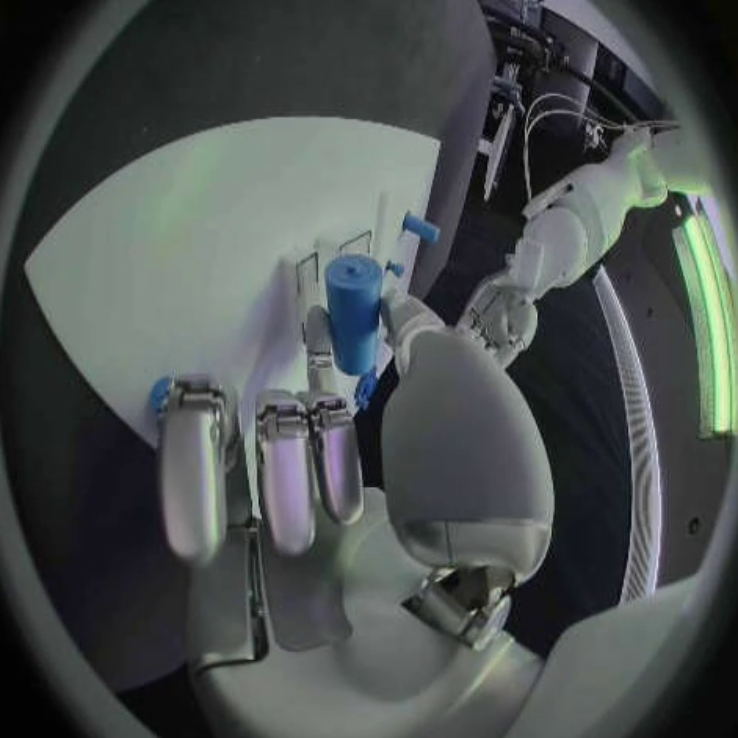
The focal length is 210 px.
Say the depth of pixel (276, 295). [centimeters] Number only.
12.7
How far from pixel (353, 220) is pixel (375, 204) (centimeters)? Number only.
3.5
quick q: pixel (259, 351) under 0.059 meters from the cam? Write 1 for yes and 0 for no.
0
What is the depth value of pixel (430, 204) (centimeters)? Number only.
29.9
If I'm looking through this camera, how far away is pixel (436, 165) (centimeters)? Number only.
25.1
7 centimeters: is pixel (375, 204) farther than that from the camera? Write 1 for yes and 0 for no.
1
